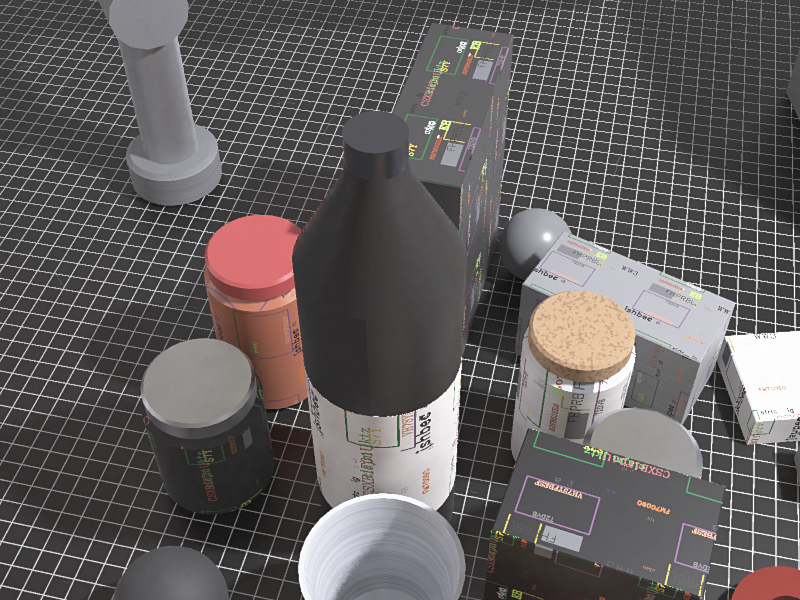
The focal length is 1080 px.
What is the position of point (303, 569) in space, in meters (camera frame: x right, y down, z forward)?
(-0.052, 0.146, 0.585)

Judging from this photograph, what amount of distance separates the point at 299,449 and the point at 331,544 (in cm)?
13.2

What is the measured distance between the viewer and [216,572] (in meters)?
0.627

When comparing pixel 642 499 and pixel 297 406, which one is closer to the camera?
pixel 642 499

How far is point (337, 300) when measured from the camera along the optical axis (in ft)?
1.685

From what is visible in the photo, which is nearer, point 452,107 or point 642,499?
point 642,499

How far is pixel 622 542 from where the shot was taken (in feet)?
1.650

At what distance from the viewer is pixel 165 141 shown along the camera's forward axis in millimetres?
873

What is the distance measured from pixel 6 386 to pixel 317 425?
293mm

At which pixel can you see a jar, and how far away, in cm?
[207,425], 63.6 cm

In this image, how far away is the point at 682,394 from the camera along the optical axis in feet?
2.370

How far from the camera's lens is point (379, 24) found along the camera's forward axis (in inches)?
42.76

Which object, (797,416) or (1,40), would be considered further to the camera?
(1,40)

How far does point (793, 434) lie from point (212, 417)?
393 millimetres

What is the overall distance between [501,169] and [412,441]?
0.290m

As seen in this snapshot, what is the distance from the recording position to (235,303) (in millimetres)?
683

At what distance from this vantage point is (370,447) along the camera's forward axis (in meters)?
0.591

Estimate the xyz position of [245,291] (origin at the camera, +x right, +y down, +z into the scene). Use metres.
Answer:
(-0.096, -0.005, 0.672)
